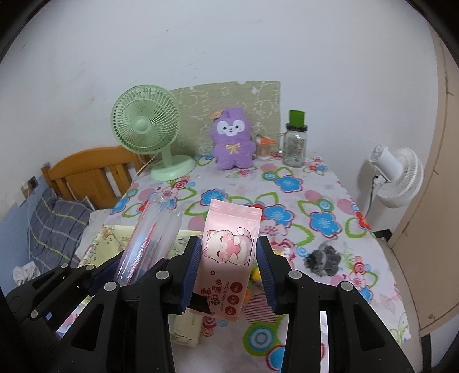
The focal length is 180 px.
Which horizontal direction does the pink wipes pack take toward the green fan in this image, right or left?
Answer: Left.
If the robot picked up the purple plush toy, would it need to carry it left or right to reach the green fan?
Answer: Left.
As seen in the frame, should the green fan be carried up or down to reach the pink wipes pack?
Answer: Down.
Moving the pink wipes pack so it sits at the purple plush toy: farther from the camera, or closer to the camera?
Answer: Farther.
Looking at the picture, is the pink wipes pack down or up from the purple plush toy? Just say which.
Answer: Down.
